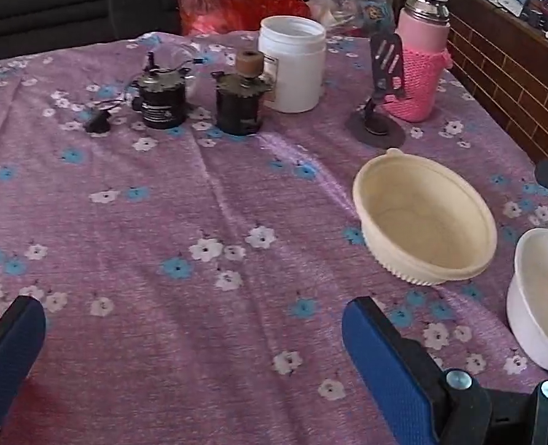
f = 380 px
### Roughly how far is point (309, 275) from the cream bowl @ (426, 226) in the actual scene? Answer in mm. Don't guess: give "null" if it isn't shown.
Approx. 143 mm.

